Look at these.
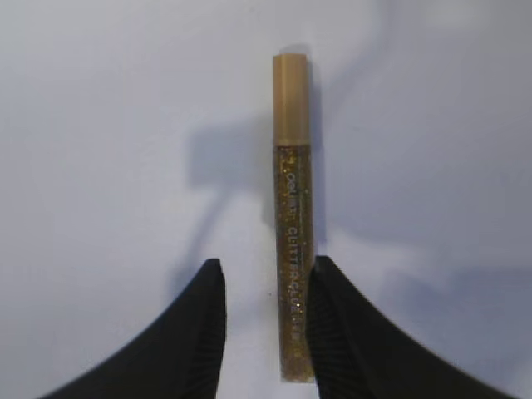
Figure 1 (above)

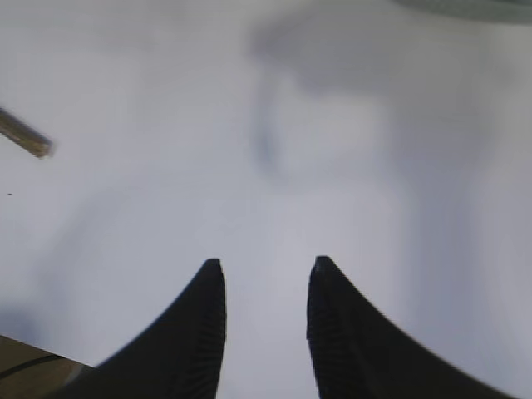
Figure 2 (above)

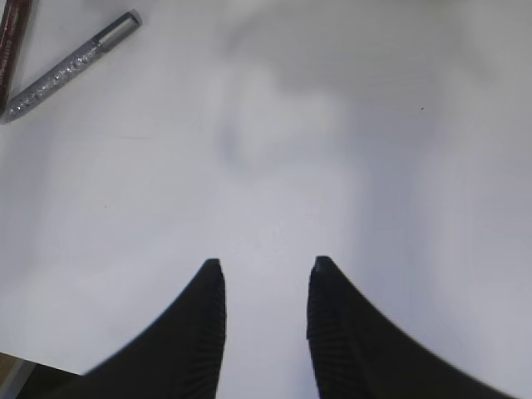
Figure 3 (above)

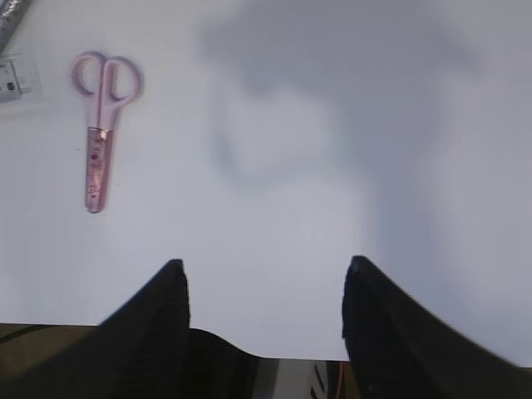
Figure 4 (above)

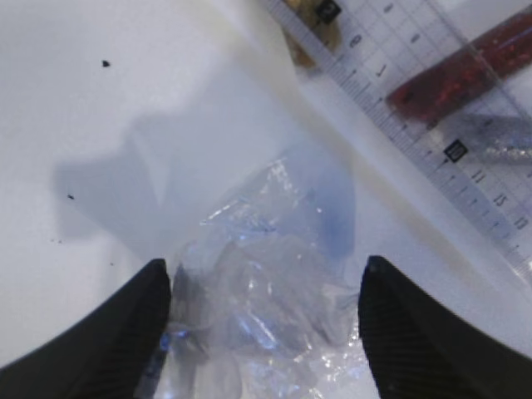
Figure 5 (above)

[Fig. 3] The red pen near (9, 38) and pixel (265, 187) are 22 cm apart.
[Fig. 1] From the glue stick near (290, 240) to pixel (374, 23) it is 9 cm.
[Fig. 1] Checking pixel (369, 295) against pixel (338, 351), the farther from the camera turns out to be pixel (369, 295).
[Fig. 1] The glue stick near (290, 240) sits 16 cm from the camera.
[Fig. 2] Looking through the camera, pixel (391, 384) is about 6 cm away.
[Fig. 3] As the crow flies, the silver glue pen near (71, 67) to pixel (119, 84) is 3 cm.
